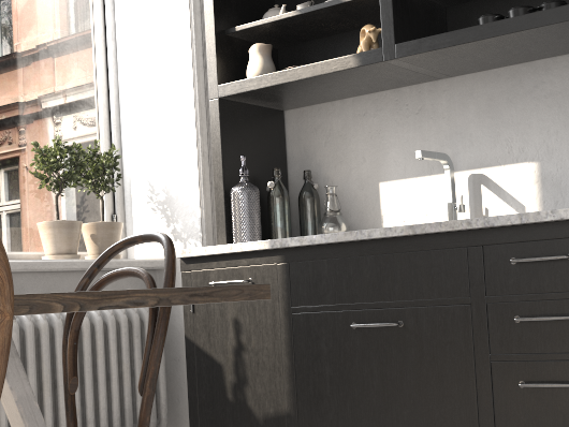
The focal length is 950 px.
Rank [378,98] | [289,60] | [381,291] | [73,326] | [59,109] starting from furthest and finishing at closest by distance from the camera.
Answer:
[59,109]
[289,60]
[378,98]
[381,291]
[73,326]

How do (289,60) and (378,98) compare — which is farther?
(289,60)

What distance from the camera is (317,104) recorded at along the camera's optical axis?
3.91 meters

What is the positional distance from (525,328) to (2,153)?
2.33 metres

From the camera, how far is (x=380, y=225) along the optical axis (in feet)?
12.1

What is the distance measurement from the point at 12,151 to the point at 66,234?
1.42ft

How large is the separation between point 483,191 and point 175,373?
161cm

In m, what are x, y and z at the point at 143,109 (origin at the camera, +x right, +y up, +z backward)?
(-0.63, 0.46, -4.35)

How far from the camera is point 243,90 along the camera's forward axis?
143 inches

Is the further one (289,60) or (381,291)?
(289,60)

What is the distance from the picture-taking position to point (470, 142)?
11.4ft

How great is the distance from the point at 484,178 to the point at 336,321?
82 centimetres

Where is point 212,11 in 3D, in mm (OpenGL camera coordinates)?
(-275, 777, -3732)

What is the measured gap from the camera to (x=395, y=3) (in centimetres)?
324

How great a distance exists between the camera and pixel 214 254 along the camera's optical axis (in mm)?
3406

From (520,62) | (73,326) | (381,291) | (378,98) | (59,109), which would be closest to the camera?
(73,326)

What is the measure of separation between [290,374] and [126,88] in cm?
181

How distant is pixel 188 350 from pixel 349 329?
0.72 meters

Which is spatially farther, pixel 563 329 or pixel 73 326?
pixel 563 329

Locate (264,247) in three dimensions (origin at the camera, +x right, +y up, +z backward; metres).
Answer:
(-0.07, -0.11, -3.23)

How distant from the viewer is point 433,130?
3570 millimetres

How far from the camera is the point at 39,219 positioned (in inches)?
161

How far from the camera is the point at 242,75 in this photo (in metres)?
3.82
